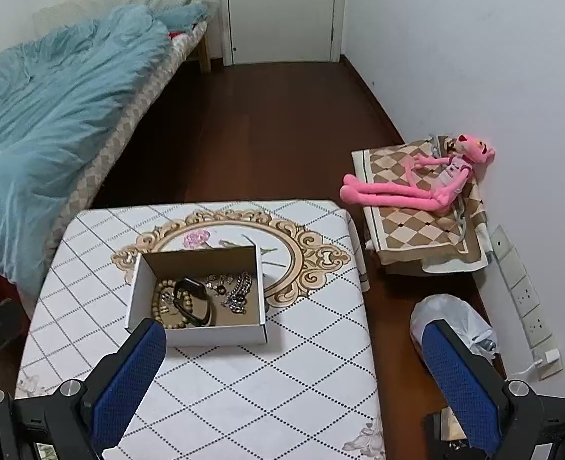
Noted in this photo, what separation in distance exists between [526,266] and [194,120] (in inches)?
67.04

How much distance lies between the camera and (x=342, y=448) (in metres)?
0.306

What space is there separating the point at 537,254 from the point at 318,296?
1.885ft

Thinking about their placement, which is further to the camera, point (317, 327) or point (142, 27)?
point (142, 27)

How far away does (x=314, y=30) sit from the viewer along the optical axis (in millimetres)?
2016

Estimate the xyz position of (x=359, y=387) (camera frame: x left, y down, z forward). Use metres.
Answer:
(-0.099, 0.205, 0.357)

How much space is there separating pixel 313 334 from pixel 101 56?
1287mm

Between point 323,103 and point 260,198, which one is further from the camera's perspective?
point 323,103

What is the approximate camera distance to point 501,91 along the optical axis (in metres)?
0.621

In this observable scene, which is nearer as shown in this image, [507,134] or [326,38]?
[507,134]

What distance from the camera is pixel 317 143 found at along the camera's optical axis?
1.481m

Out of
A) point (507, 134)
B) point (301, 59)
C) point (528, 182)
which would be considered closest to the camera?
point (528, 182)

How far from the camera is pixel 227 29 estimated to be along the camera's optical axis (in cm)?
197.0

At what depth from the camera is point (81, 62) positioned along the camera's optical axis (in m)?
1.098

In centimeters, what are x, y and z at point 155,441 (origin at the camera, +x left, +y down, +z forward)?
(16.8, 27.2, 30.6)

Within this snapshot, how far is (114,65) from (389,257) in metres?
1.077

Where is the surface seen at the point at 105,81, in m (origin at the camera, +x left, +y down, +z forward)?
(0.551, -0.458, 0.763)

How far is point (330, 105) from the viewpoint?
1.748 metres

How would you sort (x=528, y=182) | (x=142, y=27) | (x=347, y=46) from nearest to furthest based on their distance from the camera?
(x=528, y=182), (x=142, y=27), (x=347, y=46)

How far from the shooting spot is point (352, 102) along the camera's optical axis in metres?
1.788

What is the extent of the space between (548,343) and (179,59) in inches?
70.07

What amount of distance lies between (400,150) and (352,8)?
4.875 feet

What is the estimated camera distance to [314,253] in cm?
50.0
